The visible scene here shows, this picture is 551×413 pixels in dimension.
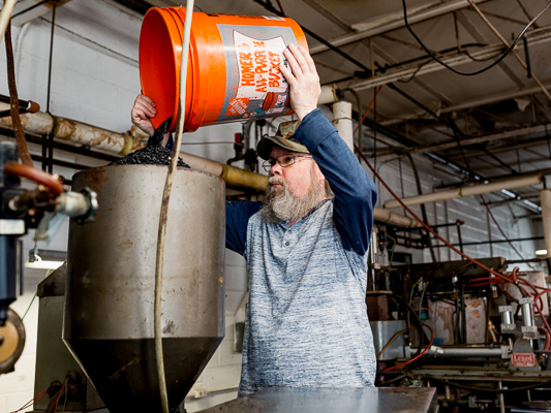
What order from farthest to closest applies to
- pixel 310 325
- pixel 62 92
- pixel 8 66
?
pixel 62 92
pixel 310 325
pixel 8 66

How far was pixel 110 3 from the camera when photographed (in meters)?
3.43

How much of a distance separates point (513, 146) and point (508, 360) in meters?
4.25

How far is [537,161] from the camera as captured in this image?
26.5ft

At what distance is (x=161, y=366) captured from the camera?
73 centimetres

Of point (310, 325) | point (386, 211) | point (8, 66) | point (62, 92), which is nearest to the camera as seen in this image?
point (8, 66)

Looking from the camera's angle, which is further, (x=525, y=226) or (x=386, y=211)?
(x=525, y=226)

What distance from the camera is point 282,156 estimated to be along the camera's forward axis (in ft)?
5.58

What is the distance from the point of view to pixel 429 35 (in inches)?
163

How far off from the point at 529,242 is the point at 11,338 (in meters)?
12.9

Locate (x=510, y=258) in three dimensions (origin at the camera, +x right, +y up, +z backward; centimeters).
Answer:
(483, -107, -1092)

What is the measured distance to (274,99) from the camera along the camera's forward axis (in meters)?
1.16

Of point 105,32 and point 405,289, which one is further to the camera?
point 405,289

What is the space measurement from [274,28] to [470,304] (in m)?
3.62

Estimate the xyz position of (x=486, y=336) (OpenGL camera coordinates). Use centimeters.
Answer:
(150, -92, -378)

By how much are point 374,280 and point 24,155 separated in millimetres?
3171

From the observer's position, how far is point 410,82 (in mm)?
5033

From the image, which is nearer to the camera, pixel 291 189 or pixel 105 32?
pixel 291 189

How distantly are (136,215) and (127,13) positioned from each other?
10.2 feet

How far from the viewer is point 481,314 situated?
420 cm

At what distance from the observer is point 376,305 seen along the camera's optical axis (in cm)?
350

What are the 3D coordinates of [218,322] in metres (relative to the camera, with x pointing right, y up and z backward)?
(-0.10, -0.20, -0.93)

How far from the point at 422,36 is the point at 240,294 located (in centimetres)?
244
